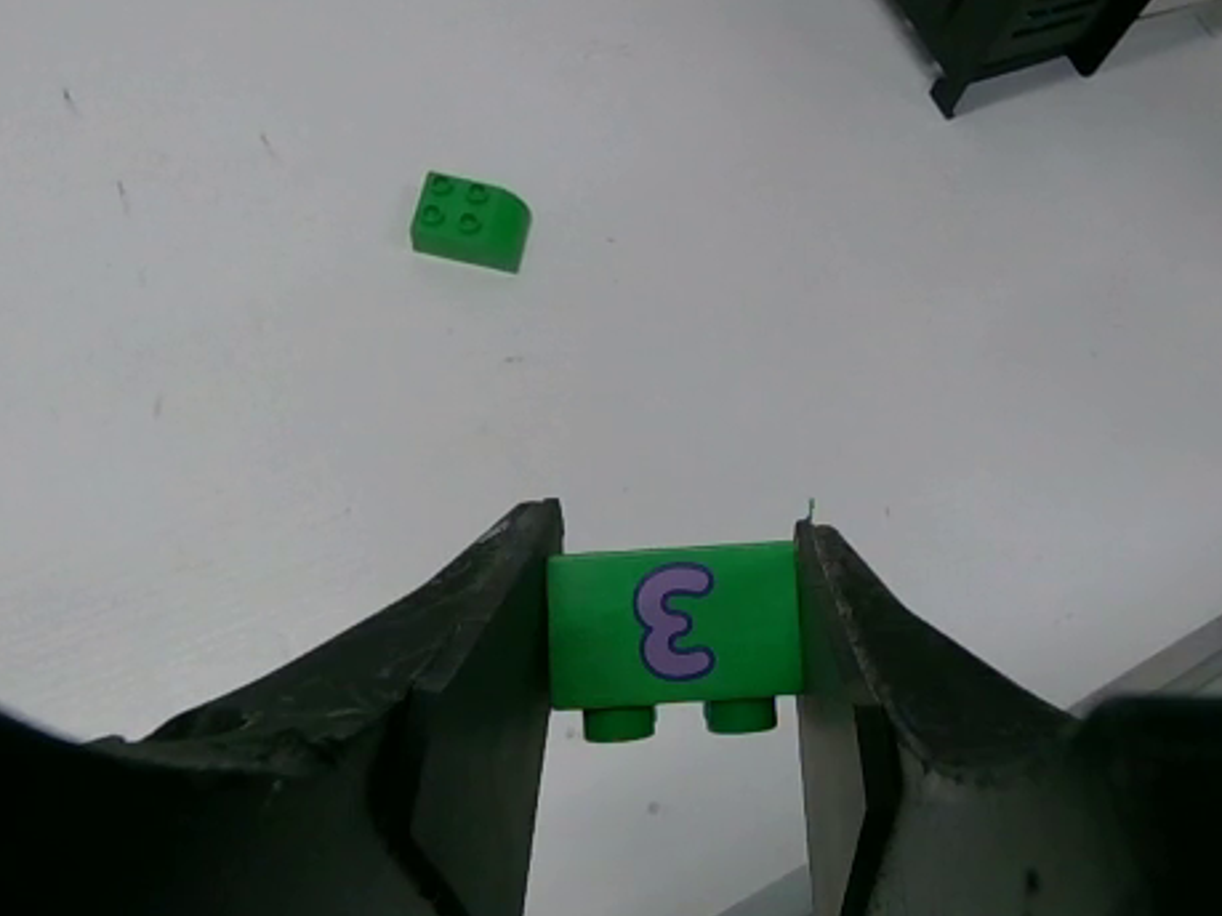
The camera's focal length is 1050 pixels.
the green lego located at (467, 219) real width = 5 cm
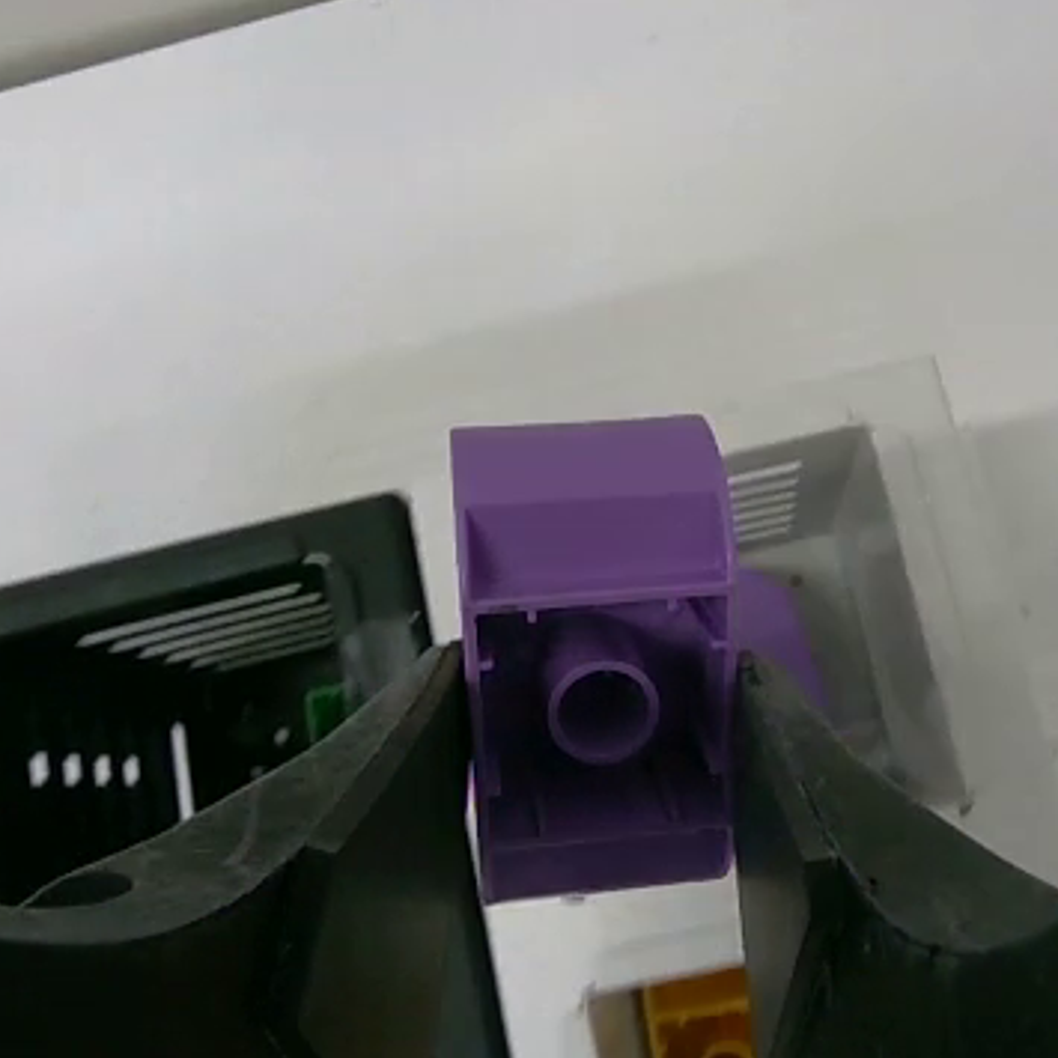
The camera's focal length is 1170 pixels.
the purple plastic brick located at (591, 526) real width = 3 cm
